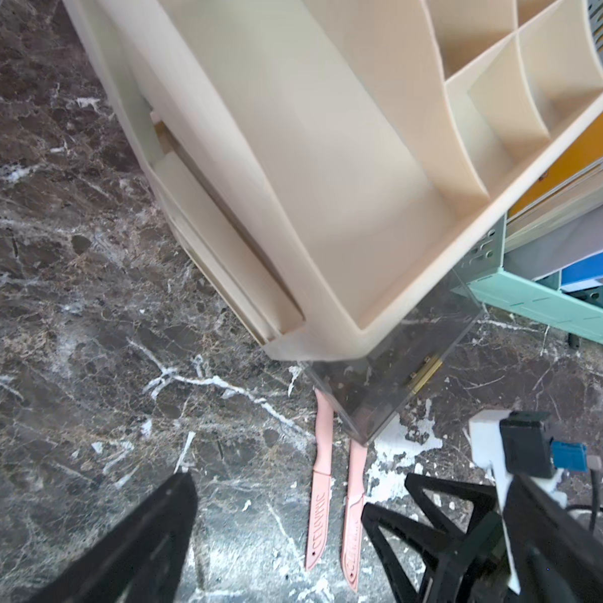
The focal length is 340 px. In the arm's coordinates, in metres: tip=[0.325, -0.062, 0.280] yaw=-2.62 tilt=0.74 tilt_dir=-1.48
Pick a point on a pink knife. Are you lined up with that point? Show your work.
Pink knife: pixel (326, 415)
Spot straight below the gripper: (252, 405)
Offset right in the image: about 0.076 m
Offset up in the image: about -0.012 m
Image right, in the arm's axes = (cos(yaw), sin(yaw)) = (cos(-2.62), sin(-2.62)) = (-0.867, -0.498)
Image up, in the arm's axes = (-sin(yaw), cos(yaw)) = (0.498, -0.867)
Move = offset right * image right + offset up * image up = 0.076 * (-0.867, -0.498) + (-0.012) * (0.498, -0.867) = (-0.072, -0.027) m
New position = tip + move = (0.325, -0.062) + (-0.072, -0.027) = (0.253, -0.089) m
Distance to move = sqrt((-0.072)^2 + (-0.027)^2) = 0.077 m
Lined up (within 0.02 m)? 0.077 >= 0.02, so no
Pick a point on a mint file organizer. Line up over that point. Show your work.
Mint file organizer: pixel (581, 312)
Spot straight below the gripper: (252, 405)
Offset right in the image: about 0.371 m
Offset up in the image: about 0.095 m
Image right, in the arm's axes = (cos(yaw), sin(yaw)) = (cos(-2.62), sin(-2.62)) = (-0.867, -0.498)
Image up, in the arm's axes = (-sin(yaw), cos(yaw)) = (0.498, -0.867)
Move = offset right * image right + offset up * image up = 0.371 * (-0.867, -0.498) + 0.095 * (0.498, -0.867) = (-0.274, -0.267) m
New position = tip + move = (0.325, -0.062) + (-0.274, -0.267) = (0.051, -0.329) m
Distance to move = sqrt((-0.274)^2 + (-0.267)^2) = 0.383 m
Already lined up (within 0.02 m)? 0.383 >= 0.02, so no
